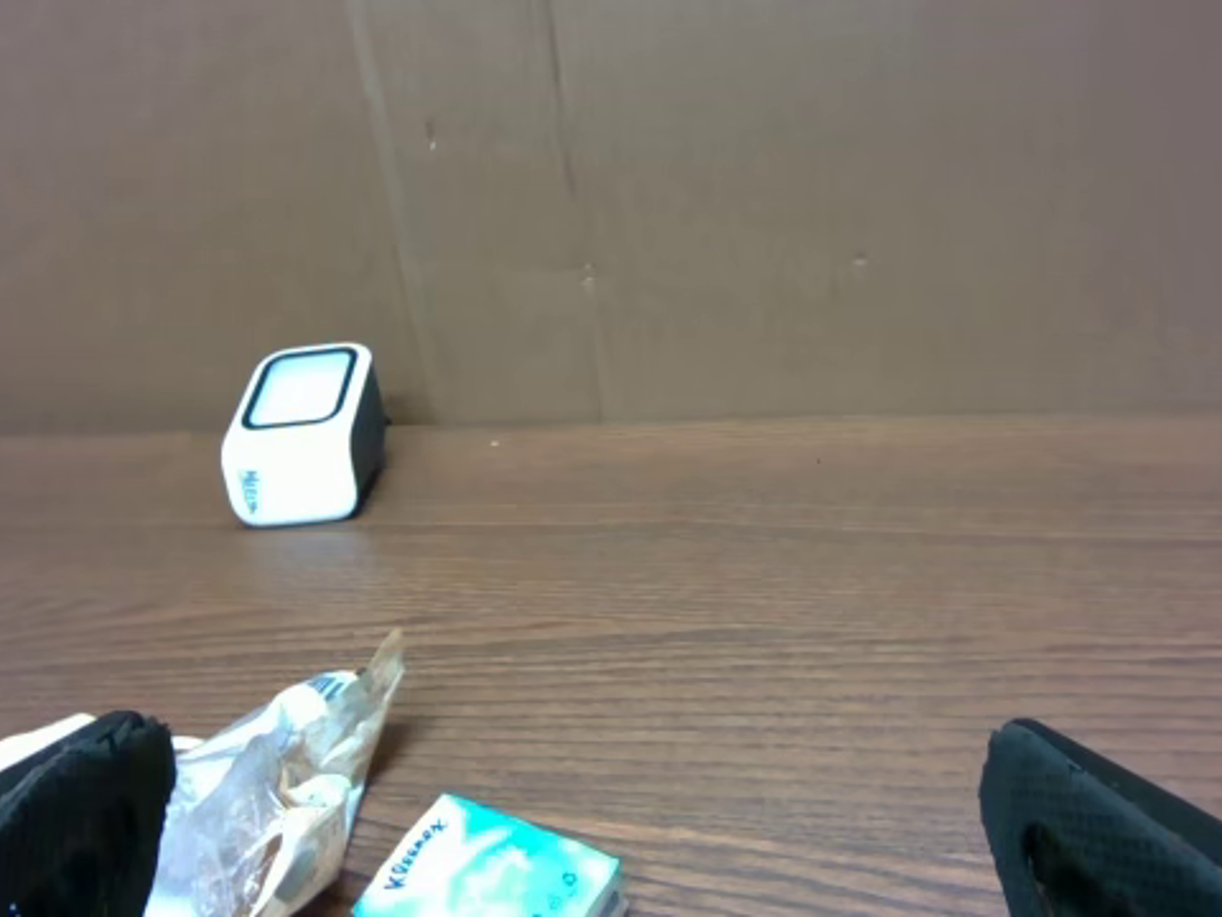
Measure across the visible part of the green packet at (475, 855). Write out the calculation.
True size ~ 7.5 cm
Endpoints: (390, 855), (612, 855)
Size in pixels = 612 - 390 = 222 px
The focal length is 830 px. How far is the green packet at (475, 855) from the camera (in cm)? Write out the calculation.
Distance from the camera = focal length * true size / size in pixels = 830 * 7.5 / 222 = 28.0 cm
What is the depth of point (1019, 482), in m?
0.491
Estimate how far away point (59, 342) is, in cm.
77.5
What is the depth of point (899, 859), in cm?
28.0
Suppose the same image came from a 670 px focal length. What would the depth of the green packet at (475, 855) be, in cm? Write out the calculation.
Distance from the camera = focal length * true size / size in pixels = 670 * 7.5 / 222 = 22.6 cm
